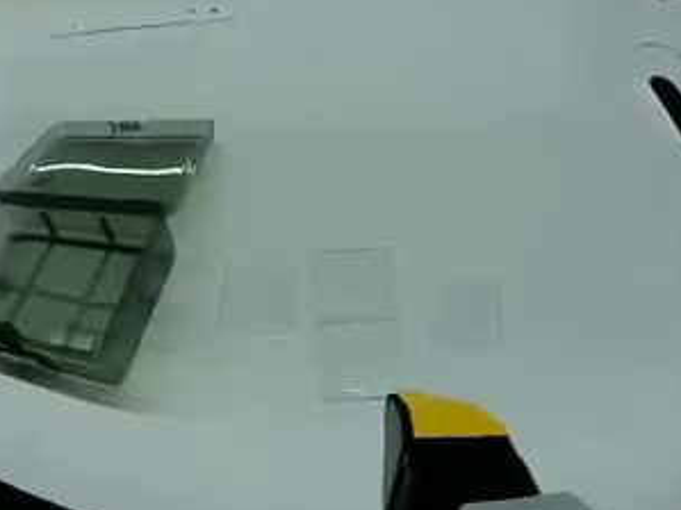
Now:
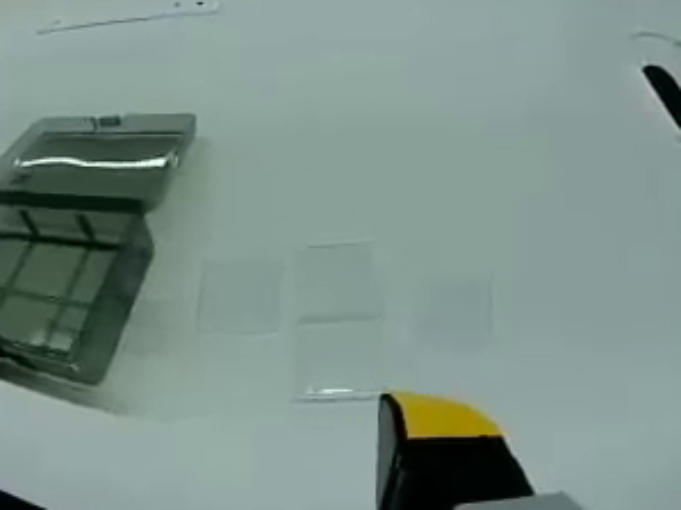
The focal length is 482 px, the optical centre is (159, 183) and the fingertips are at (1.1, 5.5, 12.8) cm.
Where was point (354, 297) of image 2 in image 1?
[372, 300]
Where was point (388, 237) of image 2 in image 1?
[403, 242]
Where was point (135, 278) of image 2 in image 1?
[157, 281]
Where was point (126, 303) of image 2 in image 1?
[148, 305]
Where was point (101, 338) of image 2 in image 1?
[124, 338]
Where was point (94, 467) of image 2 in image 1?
[113, 465]
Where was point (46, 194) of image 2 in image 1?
[67, 196]
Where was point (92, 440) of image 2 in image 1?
[112, 438]
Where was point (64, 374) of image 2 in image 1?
[87, 374]
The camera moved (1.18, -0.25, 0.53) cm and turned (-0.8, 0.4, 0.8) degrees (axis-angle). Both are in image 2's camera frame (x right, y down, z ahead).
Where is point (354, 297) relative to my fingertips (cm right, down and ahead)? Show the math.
Match in image 1: (372, 300)
Lens distortion: too large to triangulate
Depth by eye ≈ 27.0 cm
Right of the camera ≈ 11.9 cm
Down from the camera ≈ 7.0 cm
Offset = (right, down, depth) − fingertips = (11.9, 7.0, 27.0) − (1.1, 5.5, 12.8) = (10.8, 1.5, 14.2) cm
Would closing now pinch that exact spot? no
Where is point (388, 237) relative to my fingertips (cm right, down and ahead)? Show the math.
Match in image 1: (403, 242)
Lens distortion: too large to triangulate
Depth by eye ≈ 29.3 cm
Right of the camera ≈ 15.2 cm
Down from the camera ≈ 3.6 cm
Offset = (right, down, depth) − fingertips = (15.2, 3.6, 29.3) − (1.1, 5.5, 12.8) = (14.1, -1.9, 16.5) cm
Would closing now pinch that exact spot? no
